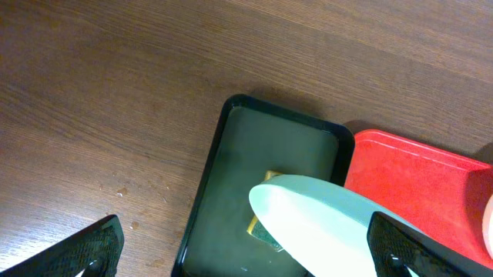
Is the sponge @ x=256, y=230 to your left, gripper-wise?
No
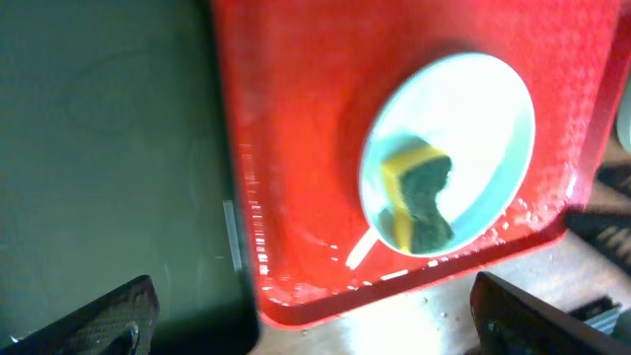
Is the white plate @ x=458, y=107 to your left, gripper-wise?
No
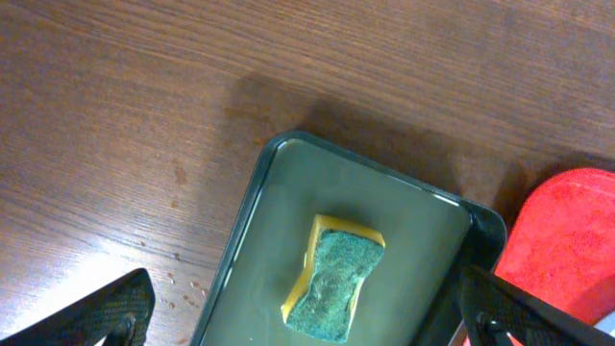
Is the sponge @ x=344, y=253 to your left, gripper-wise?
No
